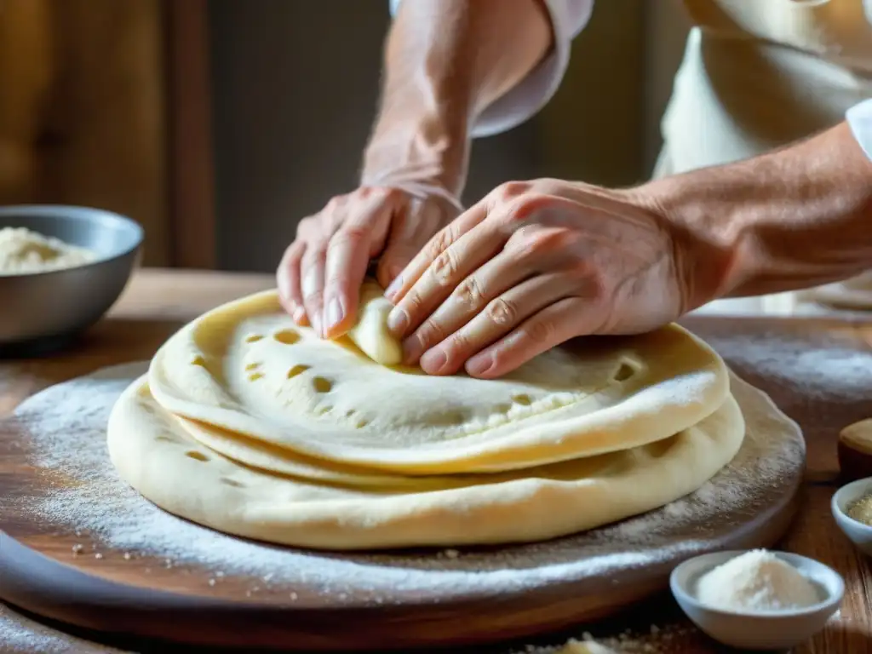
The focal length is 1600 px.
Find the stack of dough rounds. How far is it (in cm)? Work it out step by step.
Position in the image: (413, 434)
Endpoints: (108, 430), (740, 434)
Size in pixels = √((740 − 108)² + (434 − 430)²) = 632 px
Real size ≈ 33.0 cm
Depth = focal length × real size / size in pixels = 1600 × 33.0 / 632 = 83.5 cm
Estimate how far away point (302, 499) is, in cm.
79.4
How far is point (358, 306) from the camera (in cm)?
93.1
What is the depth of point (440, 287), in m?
0.895
